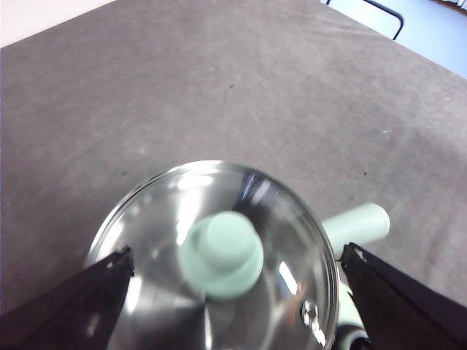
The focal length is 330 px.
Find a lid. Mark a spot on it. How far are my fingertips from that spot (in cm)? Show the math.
Where the fingertips would meet: at (241, 254), depth ≈ 12.3 cm
Lid: at (174, 320), depth ≈ 18.4 cm
Ahead = object depth - fingertip depth = 18.4 - 12.3 = 6.1 cm
Right of the fingertips ≈ -3.7 cm
Down from the fingertips ≈ 5.1 cm
Straight-line distance = √(ahead² + right² + down²) = √(6.1² + (-3.7)² + 5.1²) = 8.8 cm
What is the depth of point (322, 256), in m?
0.225
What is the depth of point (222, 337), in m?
0.182
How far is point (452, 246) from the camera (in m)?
0.426
